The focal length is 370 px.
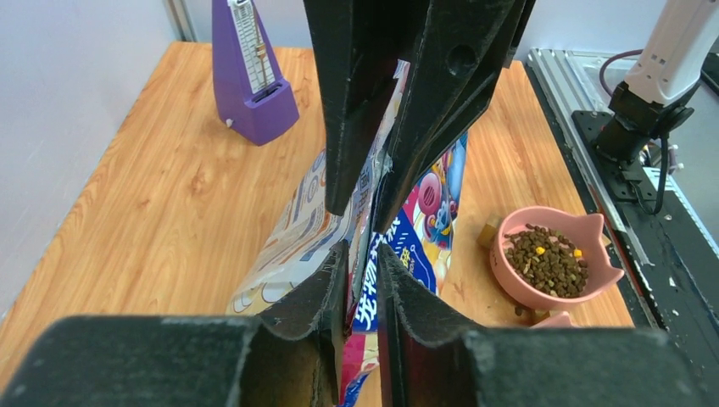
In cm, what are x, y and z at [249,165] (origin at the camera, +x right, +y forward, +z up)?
(-17.2, 54.0, 6.1)

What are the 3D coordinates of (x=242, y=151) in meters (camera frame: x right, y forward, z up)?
(-0.187, 0.556, 0.085)

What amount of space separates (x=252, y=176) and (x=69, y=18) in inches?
11.89

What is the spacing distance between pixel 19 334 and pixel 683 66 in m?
0.787

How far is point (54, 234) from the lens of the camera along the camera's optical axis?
452 millimetres

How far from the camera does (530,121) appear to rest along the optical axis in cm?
63.7

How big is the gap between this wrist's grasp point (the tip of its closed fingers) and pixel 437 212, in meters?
0.161

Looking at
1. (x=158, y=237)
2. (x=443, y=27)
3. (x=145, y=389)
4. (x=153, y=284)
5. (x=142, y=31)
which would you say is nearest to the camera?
(x=145, y=389)

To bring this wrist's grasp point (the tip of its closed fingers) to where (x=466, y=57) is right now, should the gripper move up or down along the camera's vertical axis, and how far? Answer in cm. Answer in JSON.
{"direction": "up", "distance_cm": 6.1}

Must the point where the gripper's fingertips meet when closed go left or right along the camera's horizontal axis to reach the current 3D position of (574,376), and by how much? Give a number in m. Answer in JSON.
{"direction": "right", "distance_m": 0.020}

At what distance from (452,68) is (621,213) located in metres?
0.547

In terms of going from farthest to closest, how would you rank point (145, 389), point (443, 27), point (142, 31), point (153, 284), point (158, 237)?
point (142, 31), point (158, 237), point (153, 284), point (443, 27), point (145, 389)

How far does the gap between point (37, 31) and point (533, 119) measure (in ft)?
2.341

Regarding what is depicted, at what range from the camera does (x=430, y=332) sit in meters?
0.067

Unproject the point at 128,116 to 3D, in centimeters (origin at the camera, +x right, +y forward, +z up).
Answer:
(-38.4, 58.6, 14.6)

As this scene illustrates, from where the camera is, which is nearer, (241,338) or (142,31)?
(241,338)

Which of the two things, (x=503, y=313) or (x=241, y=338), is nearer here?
(x=241, y=338)

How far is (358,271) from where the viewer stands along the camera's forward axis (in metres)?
0.150

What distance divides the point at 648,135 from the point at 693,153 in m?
0.187

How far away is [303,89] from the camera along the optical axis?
2.147 ft

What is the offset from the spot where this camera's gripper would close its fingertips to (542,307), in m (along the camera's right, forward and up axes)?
(0.193, 0.247, -0.092)

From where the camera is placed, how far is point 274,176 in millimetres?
529

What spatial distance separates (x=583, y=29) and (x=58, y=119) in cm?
92.5

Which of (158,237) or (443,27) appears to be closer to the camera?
(443,27)

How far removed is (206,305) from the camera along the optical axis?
411mm

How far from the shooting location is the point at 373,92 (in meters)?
0.141

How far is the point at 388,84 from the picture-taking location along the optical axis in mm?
154
